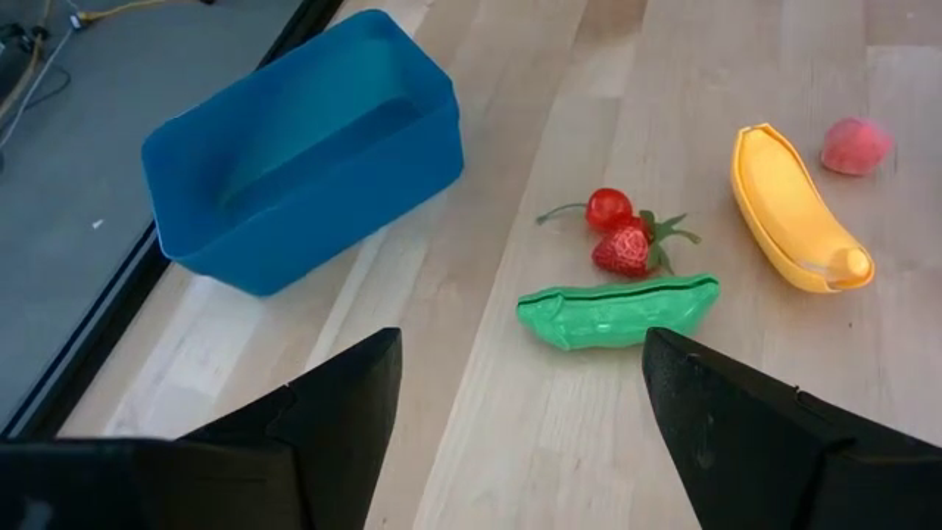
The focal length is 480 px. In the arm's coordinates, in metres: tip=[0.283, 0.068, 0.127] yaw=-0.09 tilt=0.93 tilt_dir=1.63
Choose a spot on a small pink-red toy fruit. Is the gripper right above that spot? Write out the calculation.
Small pink-red toy fruit: at (858, 145)
Spot straight below the gripper: (554, 461)
Gap right in the picture ≈ 0.170 m
Gap up in the picture ≈ 0.143 m
Picture right, in the arm's axes = (cos(yaw), sin(yaw)) = (cos(-0.09), sin(-0.09)) = (0.996, -0.090)
Picture up, in the arm's axes = (-sin(yaw), cos(yaw)) = (0.090, 0.996)
Move = gap right * picture right + gap up * picture up = 0.170 * (0.996, -0.090) + 0.143 * (0.090, 0.996) = (0.182, 0.127) m
New position = tip + move = (0.283, 0.068) + (0.182, 0.127) = (0.465, 0.195) m
Distance to move = sqrt(0.182^2 + 0.127^2) = 0.222 m
Lined up (within 0.02 m)? 0.222 >= 0.02, so no
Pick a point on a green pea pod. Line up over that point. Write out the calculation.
Green pea pod: at (580, 317)
Spot straight below the gripper: (554, 461)
Gap right in the picture ≈ 0.019 m
Gap up in the picture ≈ 0.059 m
Picture right, in the arm's axes = (cos(yaw), sin(yaw)) = (cos(-0.09), sin(-0.09)) = (0.996, -0.090)
Picture up, in the arm's axes = (-sin(yaw), cos(yaw)) = (0.090, 0.996)
Move = gap right * picture right + gap up * picture up = 0.019 * (0.996, -0.090) + 0.059 * (0.090, 0.996) = (0.024, 0.057) m
New position = tip + move = (0.283, 0.068) + (0.024, 0.057) = (0.307, 0.125) m
Distance to move = sqrt(0.024^2 + 0.057^2) = 0.062 m
Lined up before moving (within 0.02 m)? 0.062 >= 0.02, so no
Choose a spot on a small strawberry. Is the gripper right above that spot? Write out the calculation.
Small strawberry: at (629, 255)
Spot straight below the gripper: (554, 461)
Gap right in the picture ≈ 0.046 m
Gap up in the picture ≈ 0.092 m
Picture right, in the arm's axes = (cos(yaw), sin(yaw)) = (cos(-0.09), sin(-0.09)) = (0.996, -0.090)
Picture up, in the arm's axes = (-sin(yaw), cos(yaw)) = (0.090, 0.996)
Move = gap right * picture right + gap up * picture up = 0.046 * (0.996, -0.090) + 0.092 * (0.090, 0.996) = (0.054, 0.087) m
New position = tip + move = (0.283, 0.068) + (0.054, 0.087) = (0.337, 0.155) m
Distance to move = sqrt(0.054^2 + 0.087^2) = 0.102 m
Lined up (within 0.02 m)? 0.102 >= 0.02, so no
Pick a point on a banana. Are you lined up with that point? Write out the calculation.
Banana: at (813, 249)
Spot straight below the gripper: (554, 461)
Gap right in the picture ≈ 0.122 m
Gap up in the picture ≈ 0.076 m
Picture right, in the arm's axes = (cos(yaw), sin(yaw)) = (cos(-0.09), sin(-0.09)) = (0.996, -0.090)
Picture up, in the arm's axes = (-sin(yaw), cos(yaw)) = (0.090, 0.996)
Move = gap right * picture right + gap up * picture up = 0.122 * (0.996, -0.090) + 0.076 * (0.090, 0.996) = (0.128, 0.065) m
New position = tip + move = (0.283, 0.068) + (0.128, 0.065) = (0.411, 0.133) m
Distance to move = sqrt(0.128^2 + 0.065^2) = 0.144 m
Lined up (within 0.02 m)? 0.144 >= 0.02, so no
